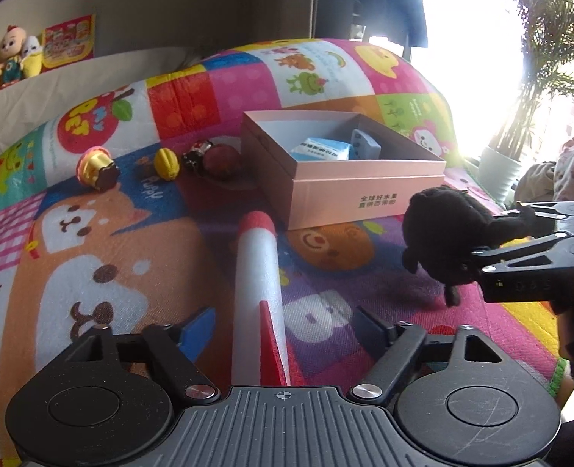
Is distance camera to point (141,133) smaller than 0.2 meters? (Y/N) N
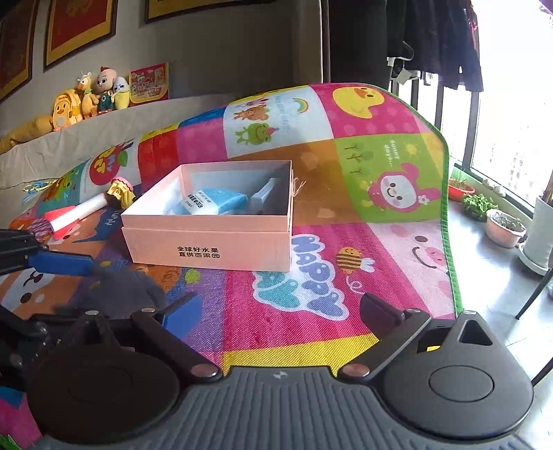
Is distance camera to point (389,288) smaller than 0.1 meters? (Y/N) N
